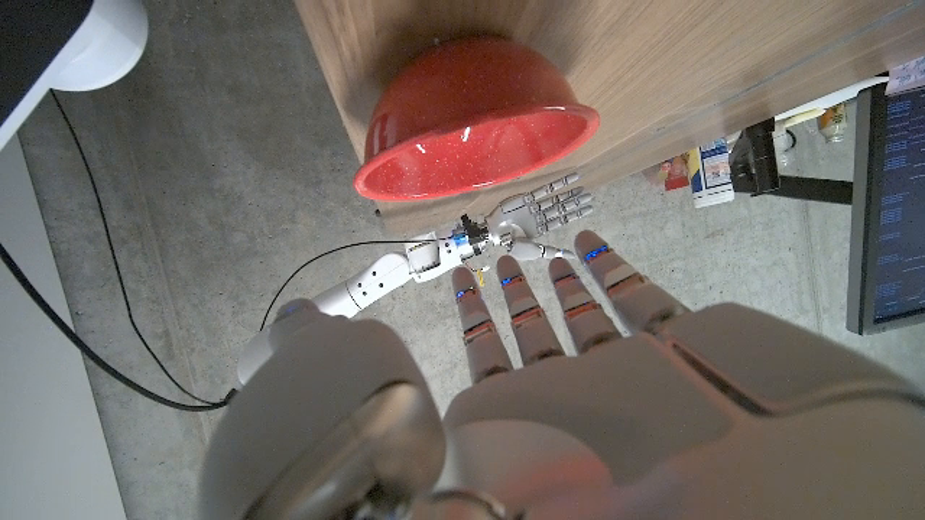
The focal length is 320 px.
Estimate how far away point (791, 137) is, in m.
1.106
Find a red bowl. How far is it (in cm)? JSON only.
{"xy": [477, 123], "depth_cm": 14.3}
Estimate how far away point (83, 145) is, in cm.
87.9
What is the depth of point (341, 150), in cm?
100.4
